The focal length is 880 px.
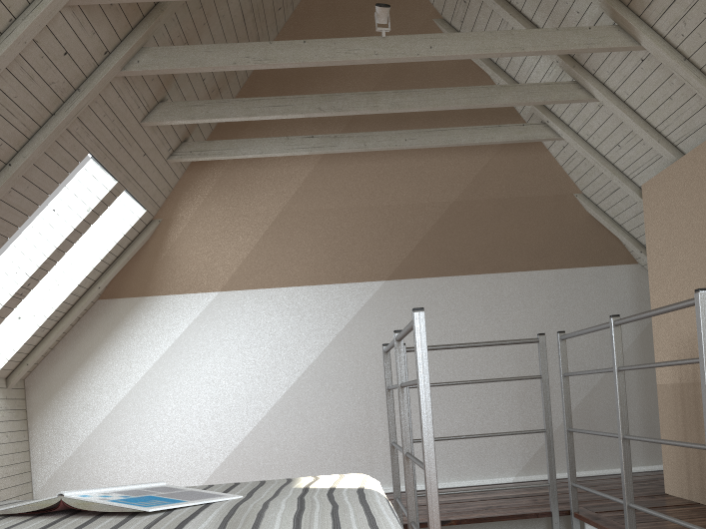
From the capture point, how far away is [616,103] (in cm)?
405

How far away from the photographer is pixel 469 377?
5.33m

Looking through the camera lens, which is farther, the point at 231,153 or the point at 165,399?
the point at 165,399

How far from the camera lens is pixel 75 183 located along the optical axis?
170 inches

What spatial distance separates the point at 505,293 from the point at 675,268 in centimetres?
152

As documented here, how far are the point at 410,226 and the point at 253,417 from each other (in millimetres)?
1487

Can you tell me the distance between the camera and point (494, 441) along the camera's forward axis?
5.28 meters

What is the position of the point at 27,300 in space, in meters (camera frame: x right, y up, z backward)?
(-1.76, -0.21, -4.87)

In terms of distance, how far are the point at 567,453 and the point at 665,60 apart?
5.55 ft

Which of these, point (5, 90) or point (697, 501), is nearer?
point (5, 90)

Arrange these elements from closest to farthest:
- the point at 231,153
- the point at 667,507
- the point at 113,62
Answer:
the point at 113,62
the point at 667,507
the point at 231,153

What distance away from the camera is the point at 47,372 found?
17.3 feet

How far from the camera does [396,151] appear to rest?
16.5 feet

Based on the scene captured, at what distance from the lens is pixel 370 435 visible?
5268mm

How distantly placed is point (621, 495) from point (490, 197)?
6.21 feet

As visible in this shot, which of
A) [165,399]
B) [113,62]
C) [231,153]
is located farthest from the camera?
[165,399]

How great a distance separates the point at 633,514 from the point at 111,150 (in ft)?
8.76

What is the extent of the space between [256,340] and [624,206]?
7.49 ft

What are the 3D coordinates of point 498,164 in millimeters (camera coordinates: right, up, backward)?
(833, 564, -5105)

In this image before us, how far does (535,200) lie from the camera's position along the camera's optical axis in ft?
17.1

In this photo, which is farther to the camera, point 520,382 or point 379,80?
point 520,382

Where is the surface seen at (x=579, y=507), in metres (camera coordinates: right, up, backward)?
(1.06, -1.13, -3.95)

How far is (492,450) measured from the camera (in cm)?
527
